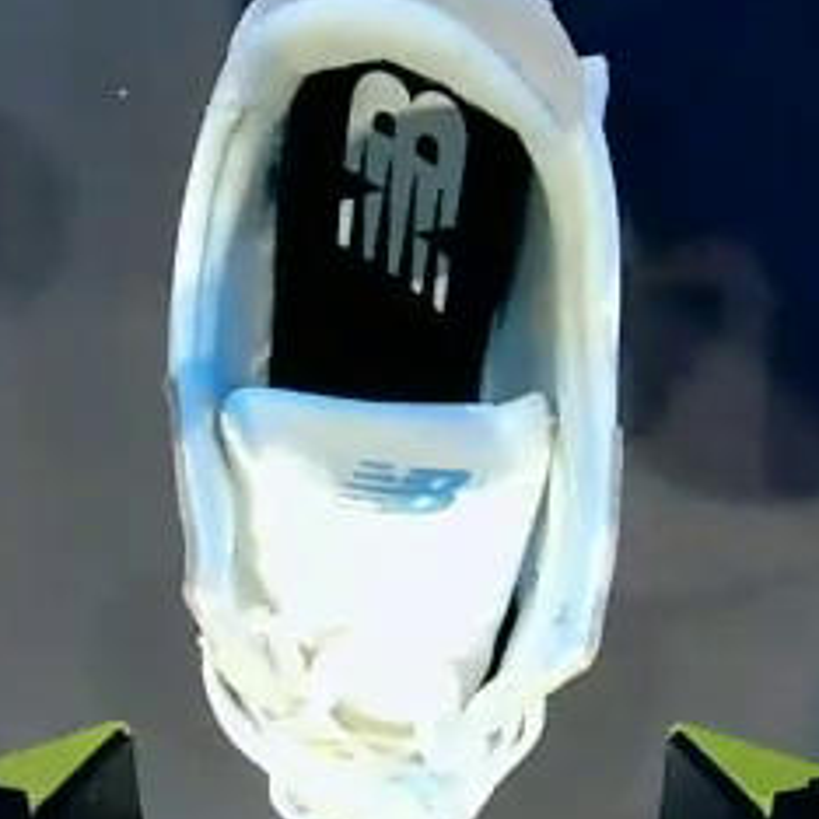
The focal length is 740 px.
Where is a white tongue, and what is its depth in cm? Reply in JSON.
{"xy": [390, 512], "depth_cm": 13.9}
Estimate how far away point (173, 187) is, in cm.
21.2
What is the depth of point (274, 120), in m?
0.124
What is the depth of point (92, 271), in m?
0.226
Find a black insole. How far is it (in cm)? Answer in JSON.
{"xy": [404, 180], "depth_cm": 16.5}
